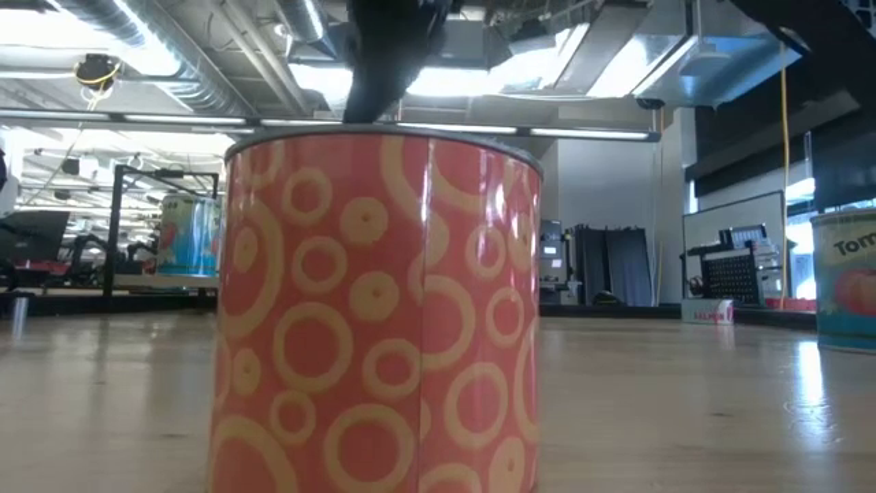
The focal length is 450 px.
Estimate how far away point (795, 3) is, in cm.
35.5
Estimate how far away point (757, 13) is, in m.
0.380
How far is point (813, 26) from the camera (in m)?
0.362
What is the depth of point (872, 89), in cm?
36.2
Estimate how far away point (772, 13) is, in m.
0.372
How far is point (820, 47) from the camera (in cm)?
36.8
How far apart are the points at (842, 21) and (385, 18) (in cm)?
35.4
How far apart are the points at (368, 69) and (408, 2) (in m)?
0.045
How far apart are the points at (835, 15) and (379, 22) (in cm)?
35.3
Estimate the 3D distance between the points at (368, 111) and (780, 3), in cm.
34.9
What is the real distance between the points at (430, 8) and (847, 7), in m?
0.324
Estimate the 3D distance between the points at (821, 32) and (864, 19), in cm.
2.6
